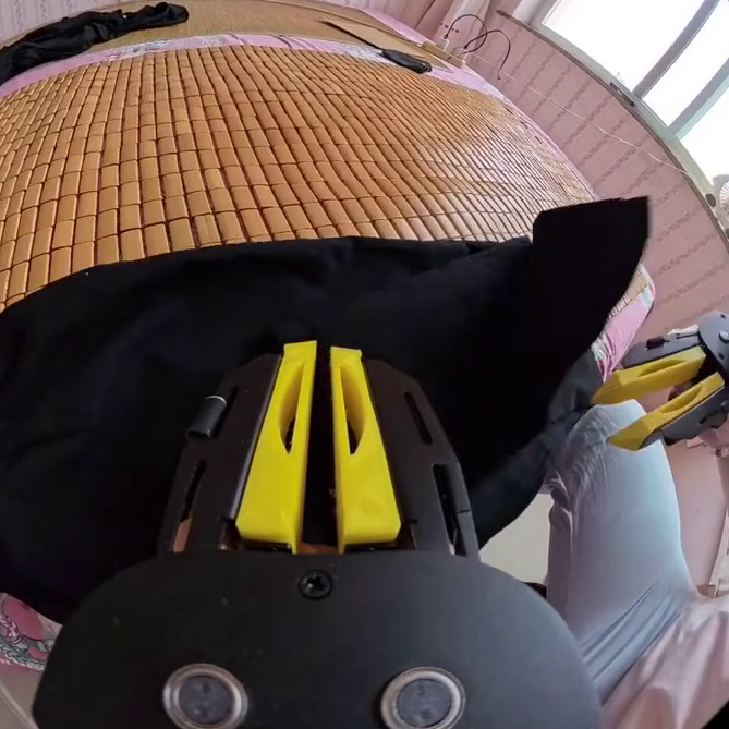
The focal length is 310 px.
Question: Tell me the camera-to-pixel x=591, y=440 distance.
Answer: 41.6cm

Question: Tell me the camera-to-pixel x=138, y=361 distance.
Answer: 17.5cm

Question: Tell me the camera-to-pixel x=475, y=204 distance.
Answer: 47.6cm

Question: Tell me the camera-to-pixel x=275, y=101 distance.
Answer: 39.2cm

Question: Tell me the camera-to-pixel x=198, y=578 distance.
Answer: 4.4cm

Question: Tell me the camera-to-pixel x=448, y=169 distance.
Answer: 49.5cm

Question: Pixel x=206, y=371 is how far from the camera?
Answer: 20.1cm

